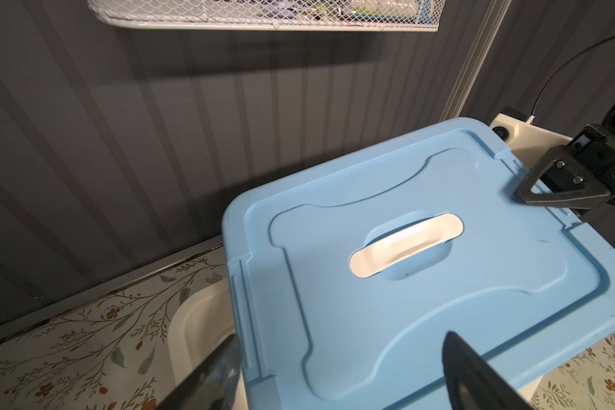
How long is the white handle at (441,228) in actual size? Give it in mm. 115 mm
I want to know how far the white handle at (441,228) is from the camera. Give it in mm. 225 mm
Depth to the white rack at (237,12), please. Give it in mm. 204 mm
